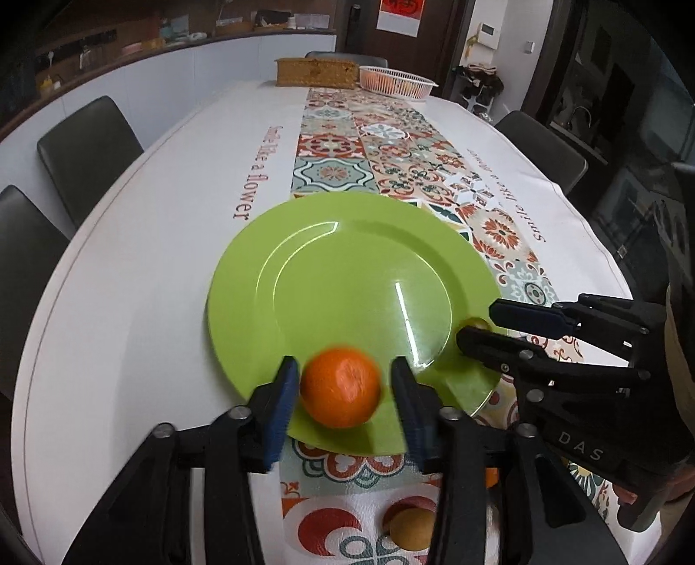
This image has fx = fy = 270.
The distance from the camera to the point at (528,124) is 542mm.
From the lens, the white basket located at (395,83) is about 629mm away.
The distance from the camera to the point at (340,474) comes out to 129mm.
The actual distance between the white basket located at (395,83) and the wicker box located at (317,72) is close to 246mm.
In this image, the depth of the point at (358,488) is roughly 125mm.
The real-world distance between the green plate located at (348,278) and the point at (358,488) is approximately 148mm.
